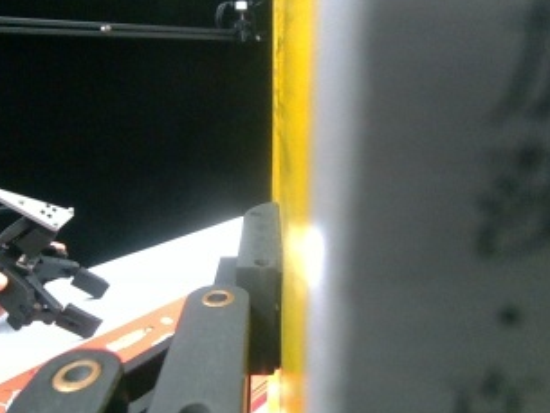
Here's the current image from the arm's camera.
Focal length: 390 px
Tell which is farther away: the surface at (x=249, y=197) or the surface at (x=24, y=74).
the surface at (x=249, y=197)
Which has more distance from the camera: the surface at (x=110, y=183) or the surface at (x=188, y=249)?
the surface at (x=110, y=183)
Would you say the surface at (x=11, y=76) sits under 60 centimetres away from the camera? Reply YES or NO.
NO
Depth reading at the surface at (x=40, y=87)? Roughly is fine.
roughly 109 centimetres
What's the depth to the surface at (x=157, y=260)? Roughly is fine.
roughly 56 centimetres
